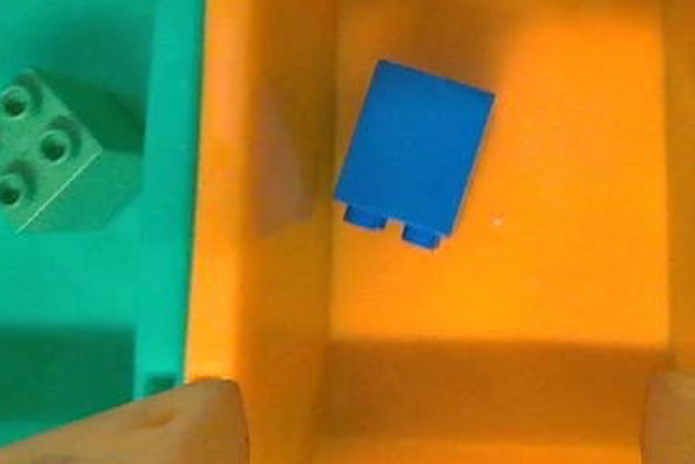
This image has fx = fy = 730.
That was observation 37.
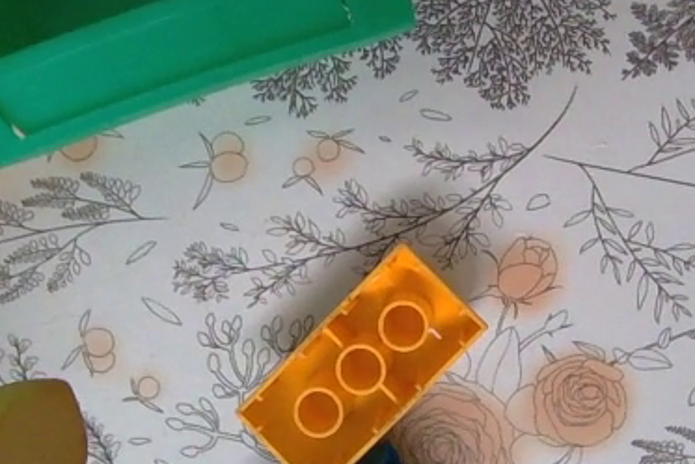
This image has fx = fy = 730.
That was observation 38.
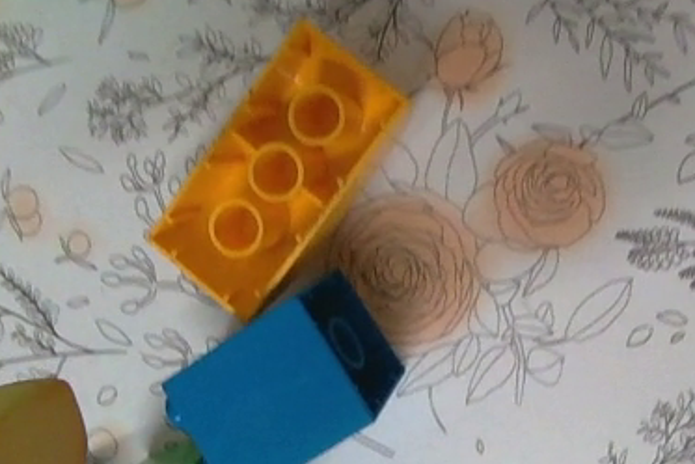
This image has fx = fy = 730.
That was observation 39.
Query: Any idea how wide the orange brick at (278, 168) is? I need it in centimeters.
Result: Something like 3cm.
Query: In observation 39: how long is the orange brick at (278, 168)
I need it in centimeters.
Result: around 6cm
